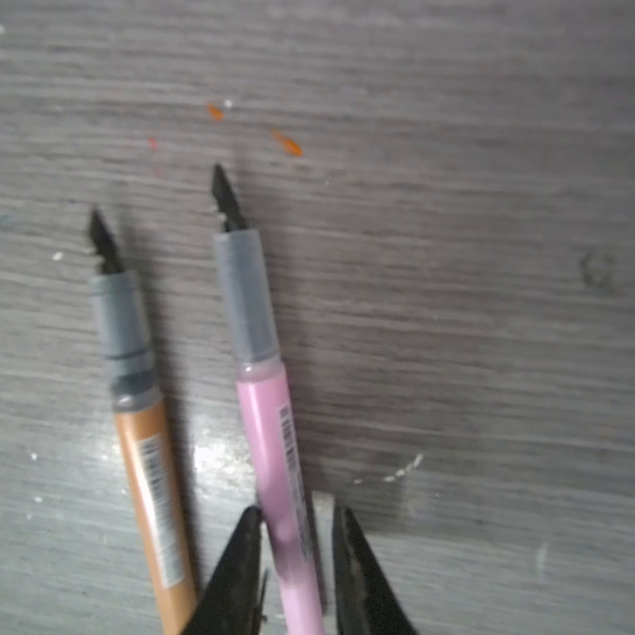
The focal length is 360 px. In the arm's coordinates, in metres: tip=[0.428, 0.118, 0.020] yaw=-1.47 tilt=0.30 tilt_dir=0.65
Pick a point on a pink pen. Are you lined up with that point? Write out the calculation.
Pink pen: at (262, 424)
Spot straight below the gripper: (297, 524)
Gap right in the image ≈ -0.007 m
Gap up in the image ≈ 0.029 m
Image right, in the arm's axes = (cos(yaw), sin(yaw)) = (cos(-1.47), sin(-1.47)) = (0.101, -0.995)
Image up, in the arm's axes = (-sin(yaw), cos(yaw)) = (0.995, 0.101)
Move = gap right · image right + gap up · image up = -0.007 · (0.101, -0.995) + 0.029 · (0.995, 0.101) = (0.028, 0.010) m
Target = tip + move = (0.428, 0.118) + (0.028, 0.010) = (0.456, 0.128) m
Length of the move = √(0.028² + 0.010²) = 0.030 m
Lined up (within 0.02 m)? 0.030 ≥ 0.02, so no
